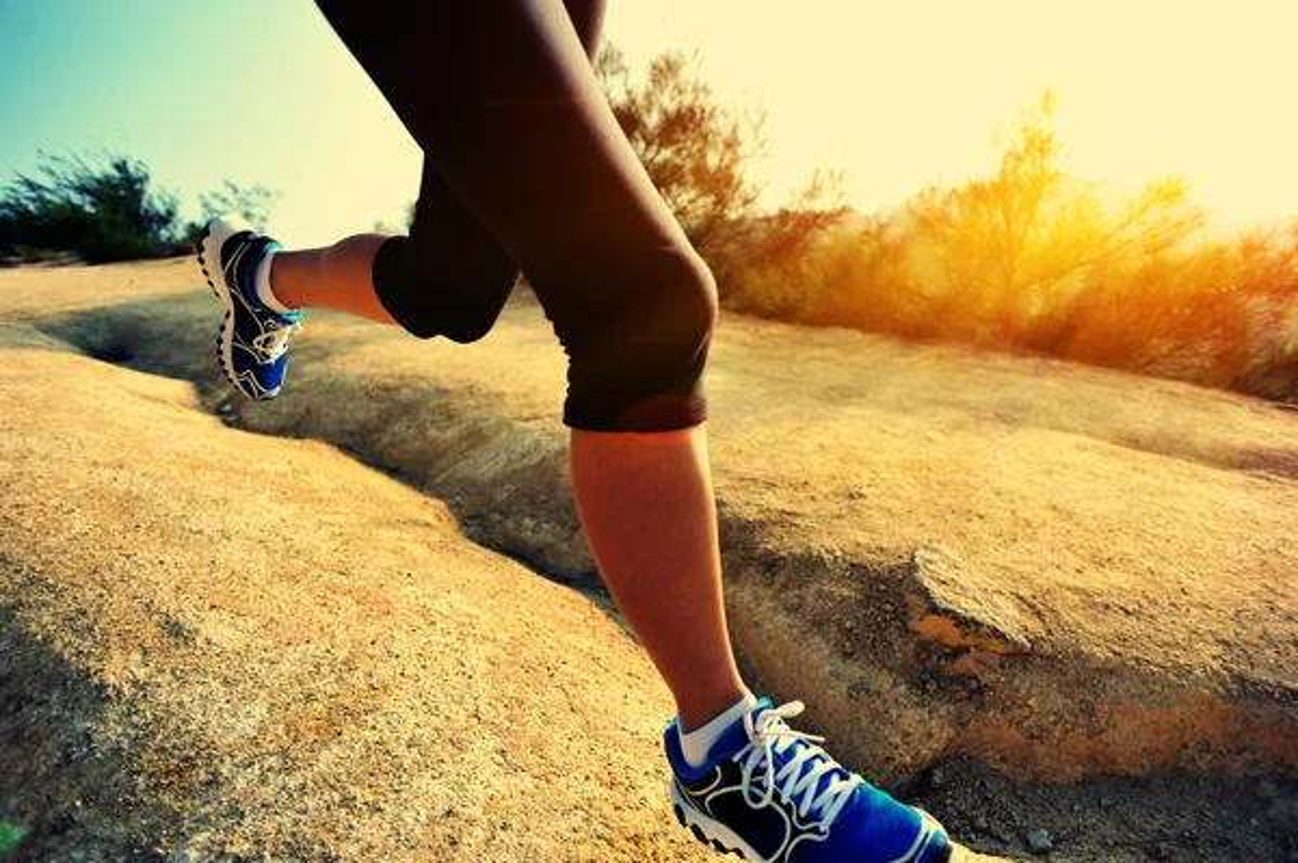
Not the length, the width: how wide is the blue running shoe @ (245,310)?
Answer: Roughly 10.5 centimeters
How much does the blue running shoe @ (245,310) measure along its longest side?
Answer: Roughly 25.9 centimeters
